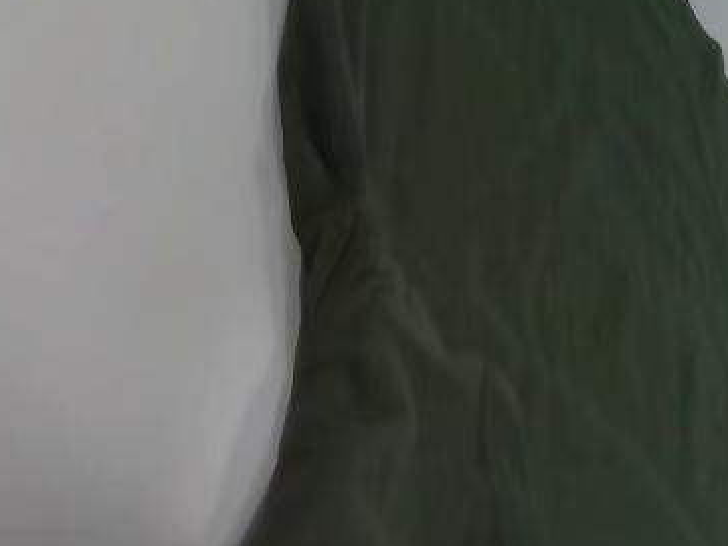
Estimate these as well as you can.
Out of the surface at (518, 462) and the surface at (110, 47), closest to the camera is the surface at (110, 47).
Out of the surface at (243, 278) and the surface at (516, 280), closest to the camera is the surface at (243, 278).
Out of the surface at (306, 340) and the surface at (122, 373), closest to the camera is the surface at (122, 373).
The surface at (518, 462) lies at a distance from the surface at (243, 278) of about 0.111 m.
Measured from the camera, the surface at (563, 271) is 0.434 m away.
